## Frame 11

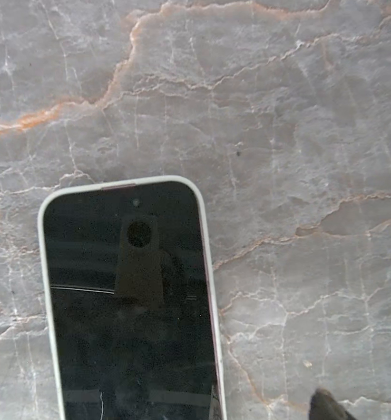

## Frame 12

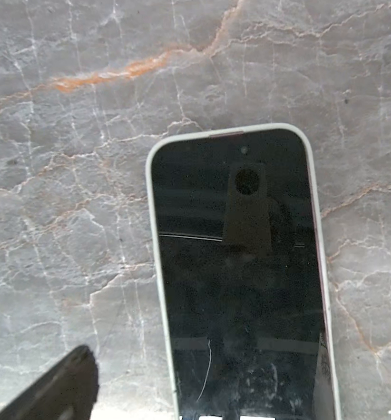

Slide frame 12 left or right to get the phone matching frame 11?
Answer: left
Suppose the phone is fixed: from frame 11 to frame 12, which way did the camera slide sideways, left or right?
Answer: left
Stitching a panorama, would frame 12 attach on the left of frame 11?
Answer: yes
